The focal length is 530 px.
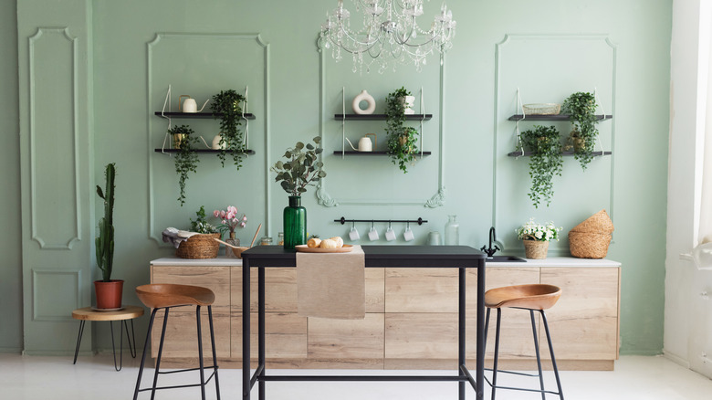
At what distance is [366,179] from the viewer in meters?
4.51

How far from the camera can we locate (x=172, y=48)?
4.46 meters

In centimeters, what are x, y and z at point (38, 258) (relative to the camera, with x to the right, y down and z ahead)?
(-261, 48, 439)

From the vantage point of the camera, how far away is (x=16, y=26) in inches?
176

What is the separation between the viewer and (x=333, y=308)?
268cm

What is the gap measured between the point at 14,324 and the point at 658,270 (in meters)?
5.45

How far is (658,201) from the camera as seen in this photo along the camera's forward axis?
4.48 metres

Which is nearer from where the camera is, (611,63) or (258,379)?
(258,379)

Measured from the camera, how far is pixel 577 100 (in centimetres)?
430

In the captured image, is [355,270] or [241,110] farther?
[241,110]

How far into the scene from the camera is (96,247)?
171 inches

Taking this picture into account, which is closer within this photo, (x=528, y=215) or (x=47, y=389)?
(x=47, y=389)

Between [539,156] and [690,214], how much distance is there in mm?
1225

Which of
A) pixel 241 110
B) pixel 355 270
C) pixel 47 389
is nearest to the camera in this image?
pixel 355 270

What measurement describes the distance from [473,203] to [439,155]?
49cm

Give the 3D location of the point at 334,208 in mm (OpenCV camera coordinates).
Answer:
(-181, 73, 4504)

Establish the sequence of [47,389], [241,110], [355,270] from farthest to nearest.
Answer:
[241,110] > [47,389] > [355,270]

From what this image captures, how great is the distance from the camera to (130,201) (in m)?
4.50

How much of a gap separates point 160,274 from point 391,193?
1.93m

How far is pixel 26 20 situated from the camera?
14.3 ft

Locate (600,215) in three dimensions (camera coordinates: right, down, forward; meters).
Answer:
(1.98, 0.12, 4.32)

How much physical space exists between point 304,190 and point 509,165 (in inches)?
86.9

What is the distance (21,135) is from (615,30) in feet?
16.4
